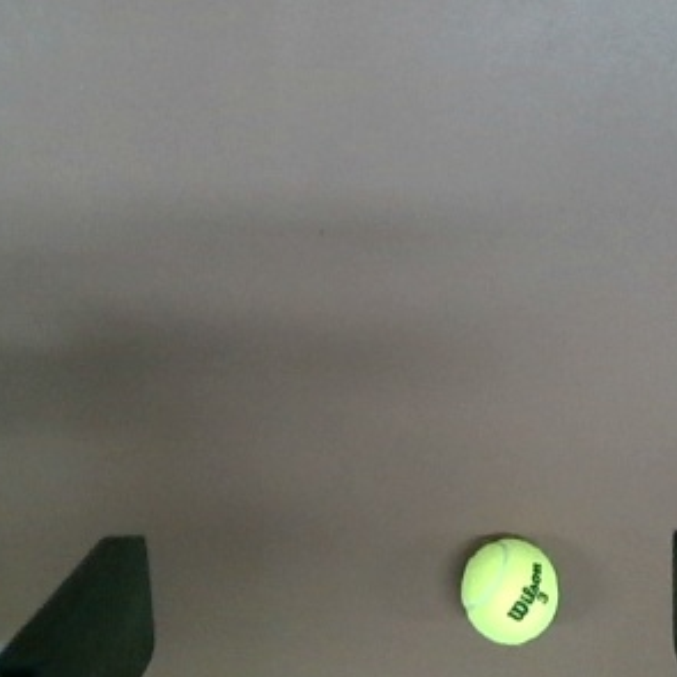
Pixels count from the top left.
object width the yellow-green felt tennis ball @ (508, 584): 6 centimetres.
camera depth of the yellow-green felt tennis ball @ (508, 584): 60 centimetres.
